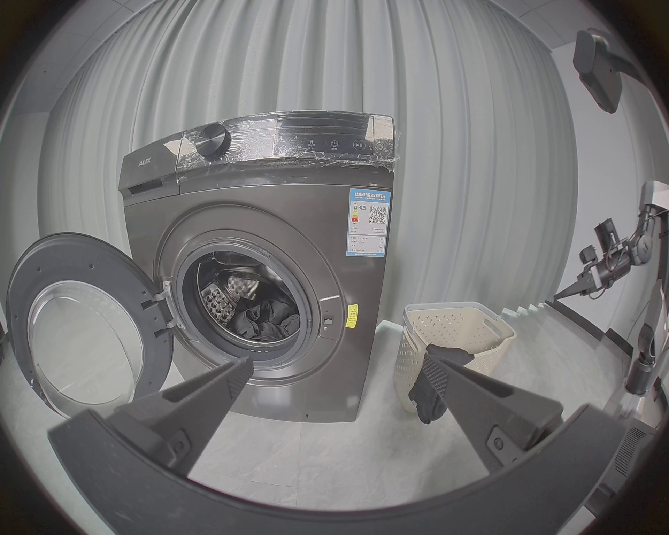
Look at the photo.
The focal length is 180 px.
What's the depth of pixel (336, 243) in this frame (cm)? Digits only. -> 29.8
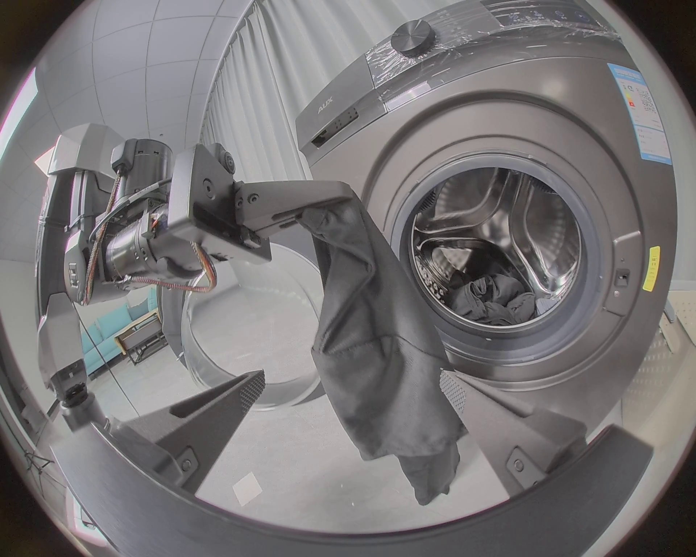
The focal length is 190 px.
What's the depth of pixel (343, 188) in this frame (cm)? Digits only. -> 11.6
